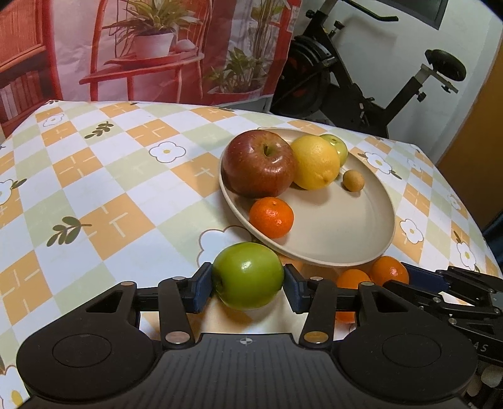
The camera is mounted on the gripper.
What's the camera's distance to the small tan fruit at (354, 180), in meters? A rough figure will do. Somewhere near 0.25 m.
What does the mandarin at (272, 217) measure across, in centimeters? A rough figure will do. My estimate is 4 cm.
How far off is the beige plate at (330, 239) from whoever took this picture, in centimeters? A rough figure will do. Estimated at 21 cm.
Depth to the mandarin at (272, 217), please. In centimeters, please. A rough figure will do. 18 cm or so.
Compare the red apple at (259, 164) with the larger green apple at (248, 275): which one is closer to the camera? the larger green apple
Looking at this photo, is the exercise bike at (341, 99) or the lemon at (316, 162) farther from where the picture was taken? The exercise bike sits farther back.
